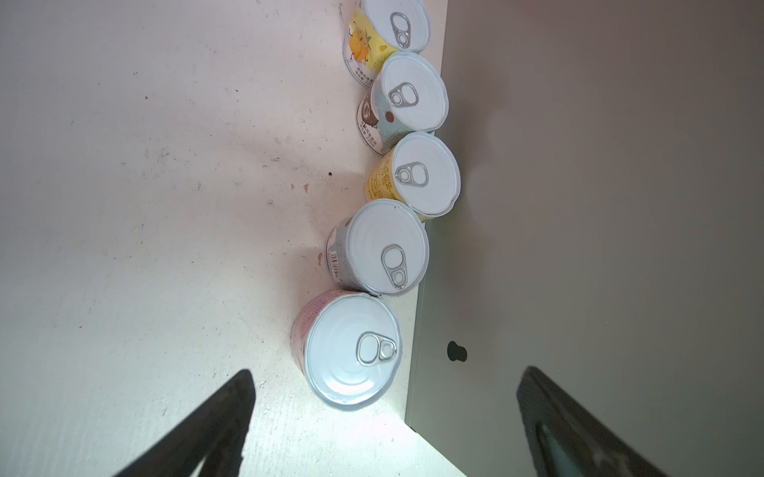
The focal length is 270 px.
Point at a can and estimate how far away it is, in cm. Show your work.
Location: (346, 328)
Endpoints: (303, 373), (396, 320)
Size in the image = √((396 - 303)² + (373 - 320)²) = 107 px
True size ≈ 7.5 cm
Depth = focal length · true size / size in the image = 270 · 7.5 / 107 = 18.9 cm
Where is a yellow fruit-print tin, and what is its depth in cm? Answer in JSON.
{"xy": [388, 27], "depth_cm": 25.2}
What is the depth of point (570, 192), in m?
0.17
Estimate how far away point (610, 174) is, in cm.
15.0
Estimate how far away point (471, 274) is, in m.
0.23
